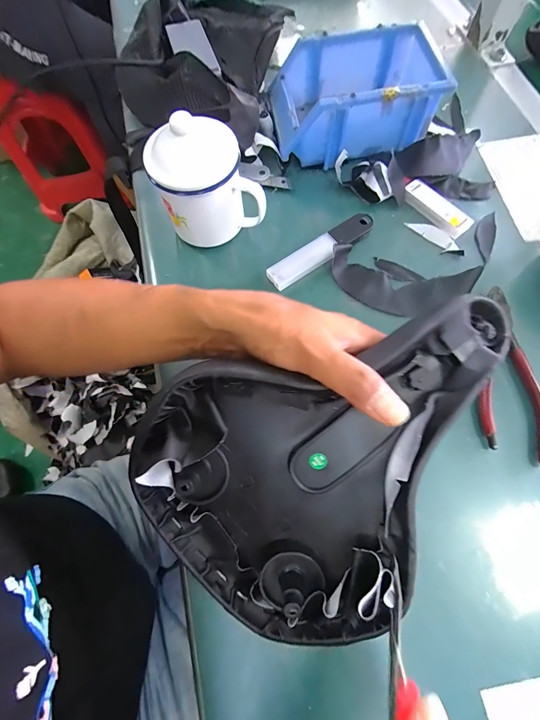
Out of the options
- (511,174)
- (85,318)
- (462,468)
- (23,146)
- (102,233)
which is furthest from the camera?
(23,146)

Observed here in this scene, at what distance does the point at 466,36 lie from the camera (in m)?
0.50

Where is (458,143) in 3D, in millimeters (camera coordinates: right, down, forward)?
(218, -252, 384)

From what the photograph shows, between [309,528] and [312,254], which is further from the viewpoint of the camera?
[312,254]

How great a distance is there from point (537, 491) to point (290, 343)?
0.25m

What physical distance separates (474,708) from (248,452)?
0.23 m

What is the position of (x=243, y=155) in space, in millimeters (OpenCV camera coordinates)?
(-31, -233, 377)

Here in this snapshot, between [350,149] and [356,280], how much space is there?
17.3 centimetres

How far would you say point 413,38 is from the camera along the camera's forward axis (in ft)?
1.28

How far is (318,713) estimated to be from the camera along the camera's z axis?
0.745 ft

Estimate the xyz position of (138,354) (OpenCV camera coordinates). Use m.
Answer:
(-0.092, -0.004, 0.232)

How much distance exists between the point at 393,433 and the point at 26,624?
0.22 metres

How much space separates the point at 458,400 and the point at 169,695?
0.41 metres

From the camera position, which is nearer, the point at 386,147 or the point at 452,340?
the point at 452,340

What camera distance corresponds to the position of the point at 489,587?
0.25 metres

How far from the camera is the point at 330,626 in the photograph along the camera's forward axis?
198mm

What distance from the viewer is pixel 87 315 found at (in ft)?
0.74

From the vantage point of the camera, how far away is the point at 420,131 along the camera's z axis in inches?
14.75

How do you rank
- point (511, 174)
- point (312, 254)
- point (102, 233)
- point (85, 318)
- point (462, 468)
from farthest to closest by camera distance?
point (102, 233), point (511, 174), point (312, 254), point (462, 468), point (85, 318)

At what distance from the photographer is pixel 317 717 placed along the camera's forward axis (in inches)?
8.90

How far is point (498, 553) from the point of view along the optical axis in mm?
257

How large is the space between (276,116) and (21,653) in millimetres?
516

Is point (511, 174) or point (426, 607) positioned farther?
point (511, 174)
